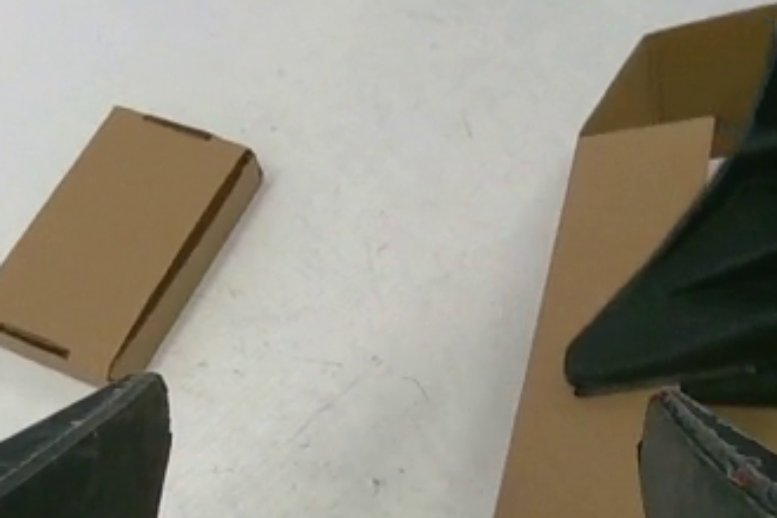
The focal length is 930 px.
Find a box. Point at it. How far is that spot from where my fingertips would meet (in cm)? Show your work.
Where the fingertips would meet: pixel (399, 404), depth: about 14.9 cm
Box: pixel (88, 297), depth: about 41.8 cm
Ahead = object depth - fingertip depth = 41.8 - 14.9 = 26.9 cm
Right of the fingertips: about -15.0 cm
Down from the fingertips: about -1.7 cm
Distance = sqrt(ahead^2 + right^2 + down^2) = sqrt(26.9^2 + (-15.0)^2 + (-1.7)^2) = 30.8 cm
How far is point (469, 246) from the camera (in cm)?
44.2
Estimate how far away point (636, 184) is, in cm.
29.7
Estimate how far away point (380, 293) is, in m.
0.435
